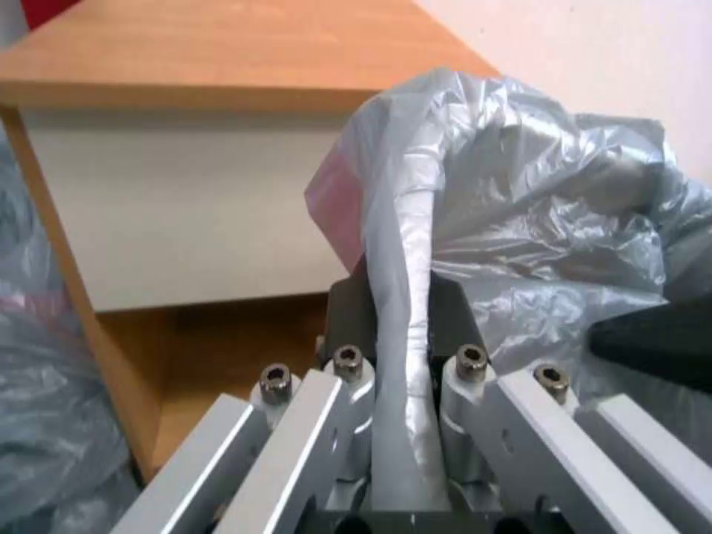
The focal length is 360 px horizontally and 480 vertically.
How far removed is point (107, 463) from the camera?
15.98 inches

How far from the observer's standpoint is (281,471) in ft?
0.22

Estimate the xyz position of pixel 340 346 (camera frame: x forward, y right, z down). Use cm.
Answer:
(10.3, -0.5, 1.7)

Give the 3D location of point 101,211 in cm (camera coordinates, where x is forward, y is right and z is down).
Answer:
(27.4, -19.4, -3.2)

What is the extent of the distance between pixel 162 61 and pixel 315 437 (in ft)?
0.85

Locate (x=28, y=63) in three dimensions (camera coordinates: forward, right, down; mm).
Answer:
(231, -211, -98)

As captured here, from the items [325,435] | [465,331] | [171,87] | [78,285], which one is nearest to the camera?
[325,435]

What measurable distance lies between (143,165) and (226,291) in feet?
0.37

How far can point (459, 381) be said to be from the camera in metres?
0.09

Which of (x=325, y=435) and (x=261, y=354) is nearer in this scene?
(x=325, y=435)

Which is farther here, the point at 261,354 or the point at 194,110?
the point at 261,354

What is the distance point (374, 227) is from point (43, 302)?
543 mm

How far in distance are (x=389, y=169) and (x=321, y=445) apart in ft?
0.24

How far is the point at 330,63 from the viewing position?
0.938 feet

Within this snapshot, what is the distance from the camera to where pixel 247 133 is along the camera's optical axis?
266mm

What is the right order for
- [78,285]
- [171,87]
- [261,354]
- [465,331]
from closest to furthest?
[465,331]
[171,87]
[78,285]
[261,354]

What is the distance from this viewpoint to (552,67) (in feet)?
2.29

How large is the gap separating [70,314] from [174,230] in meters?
0.30

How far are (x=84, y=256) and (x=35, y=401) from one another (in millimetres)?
192

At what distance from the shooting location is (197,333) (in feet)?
1.96

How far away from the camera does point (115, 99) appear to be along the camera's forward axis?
0.23 meters

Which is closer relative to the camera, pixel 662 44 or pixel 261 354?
pixel 261 354

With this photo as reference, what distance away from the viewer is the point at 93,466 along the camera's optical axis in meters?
0.39
